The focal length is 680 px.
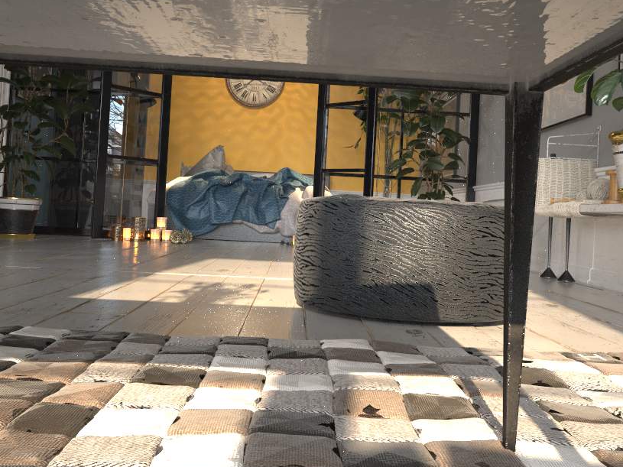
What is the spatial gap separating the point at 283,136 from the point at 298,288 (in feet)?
21.3

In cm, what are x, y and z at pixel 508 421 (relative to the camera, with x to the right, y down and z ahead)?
(23, 22, 80)

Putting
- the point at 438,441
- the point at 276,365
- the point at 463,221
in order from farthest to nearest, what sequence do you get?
the point at 463,221 → the point at 276,365 → the point at 438,441

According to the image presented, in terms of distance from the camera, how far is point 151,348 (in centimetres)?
130

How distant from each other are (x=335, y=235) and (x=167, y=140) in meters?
4.12

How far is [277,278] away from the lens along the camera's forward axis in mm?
2947

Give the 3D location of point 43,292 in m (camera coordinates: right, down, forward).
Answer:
(-0.84, 0.18, 2.16)

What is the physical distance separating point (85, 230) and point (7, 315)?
4.20 m

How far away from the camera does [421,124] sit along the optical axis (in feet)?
17.0

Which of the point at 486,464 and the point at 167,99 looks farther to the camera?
the point at 167,99

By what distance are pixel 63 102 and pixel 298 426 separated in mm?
4922

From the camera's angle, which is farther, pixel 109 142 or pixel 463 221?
pixel 109 142

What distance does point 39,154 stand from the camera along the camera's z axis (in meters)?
5.72

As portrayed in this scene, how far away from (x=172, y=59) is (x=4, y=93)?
18.0 ft

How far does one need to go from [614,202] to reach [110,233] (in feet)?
12.8

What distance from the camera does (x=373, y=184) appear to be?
5.36 m

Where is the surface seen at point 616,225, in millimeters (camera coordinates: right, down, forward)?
(1468, -37, 3218)

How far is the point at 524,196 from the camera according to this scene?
79cm

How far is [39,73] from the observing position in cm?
570

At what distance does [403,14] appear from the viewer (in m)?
0.54

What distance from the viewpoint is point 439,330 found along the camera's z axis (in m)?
1.79

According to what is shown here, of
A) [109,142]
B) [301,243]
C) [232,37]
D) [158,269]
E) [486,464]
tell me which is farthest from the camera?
[109,142]

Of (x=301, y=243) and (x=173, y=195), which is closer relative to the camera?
(x=301, y=243)
